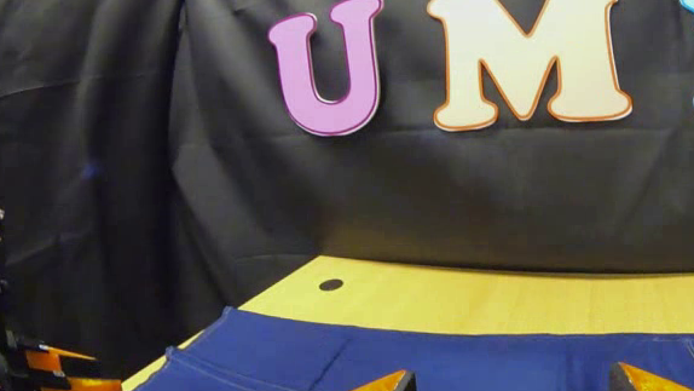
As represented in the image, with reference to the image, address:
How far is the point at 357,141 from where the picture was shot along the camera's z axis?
0.853m

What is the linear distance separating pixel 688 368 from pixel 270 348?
2.099ft

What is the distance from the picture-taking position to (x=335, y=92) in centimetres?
84.7

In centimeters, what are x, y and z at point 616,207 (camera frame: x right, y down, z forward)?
(50.0, 2.5, 60.3)

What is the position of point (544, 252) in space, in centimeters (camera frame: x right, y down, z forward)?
(39.4, 13.4, 70.4)

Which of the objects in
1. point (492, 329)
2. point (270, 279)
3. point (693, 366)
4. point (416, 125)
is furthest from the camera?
point (270, 279)

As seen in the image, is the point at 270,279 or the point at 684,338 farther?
the point at 270,279

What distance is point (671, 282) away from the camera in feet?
1.712

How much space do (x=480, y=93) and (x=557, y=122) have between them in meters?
0.161

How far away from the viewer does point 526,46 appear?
618mm

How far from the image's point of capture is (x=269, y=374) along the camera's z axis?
0.533 metres

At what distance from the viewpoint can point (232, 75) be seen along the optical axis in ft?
3.105

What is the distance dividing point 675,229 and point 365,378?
0.648 m

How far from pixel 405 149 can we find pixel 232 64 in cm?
54.2

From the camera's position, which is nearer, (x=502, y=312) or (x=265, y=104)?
(x=502, y=312)

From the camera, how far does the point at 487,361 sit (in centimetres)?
48.0

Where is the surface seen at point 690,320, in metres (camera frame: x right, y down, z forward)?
(0.514, 0.233, 0.400)

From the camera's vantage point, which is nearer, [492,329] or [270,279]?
[492,329]

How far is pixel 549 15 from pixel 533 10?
3.3cm

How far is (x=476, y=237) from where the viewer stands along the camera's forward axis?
773 millimetres

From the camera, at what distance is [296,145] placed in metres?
0.935

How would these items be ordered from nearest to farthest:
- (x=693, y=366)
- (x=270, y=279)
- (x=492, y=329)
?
(x=693, y=366) < (x=492, y=329) < (x=270, y=279)

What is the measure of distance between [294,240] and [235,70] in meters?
0.518
